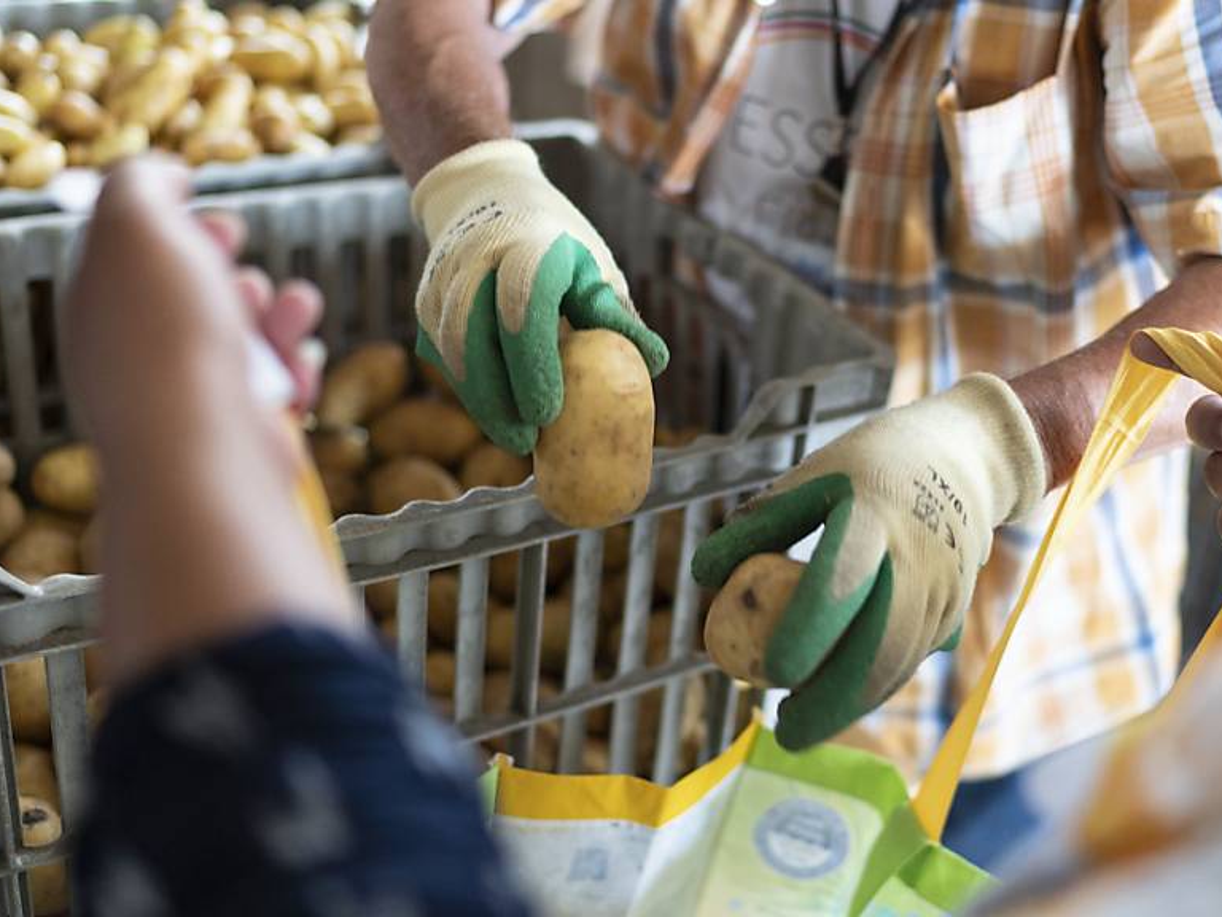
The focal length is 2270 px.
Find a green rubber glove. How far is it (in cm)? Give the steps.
Pixel: (882, 545)
Edges: (777, 737), (1006, 386)
Size in the image = √((1006 - 777)² + (737 - 386)²) = 419 px
True size ≈ 21.1 cm
Depth = focal length · true size / size in the image = 2270 · 21.1 / 419 = 114.3 cm
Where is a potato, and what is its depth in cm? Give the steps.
Pixel: (599, 433)
Edges: (584, 527), (611, 331)
Size in the image = √((611 - 584)² + (527 - 331)²) = 198 px
True size ≈ 10.5 cm
Depth = focal length · true size / size in the image = 2270 · 10.5 / 198 = 120.4 cm
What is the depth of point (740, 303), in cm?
161.0
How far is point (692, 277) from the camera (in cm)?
167.2
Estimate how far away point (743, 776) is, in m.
1.336
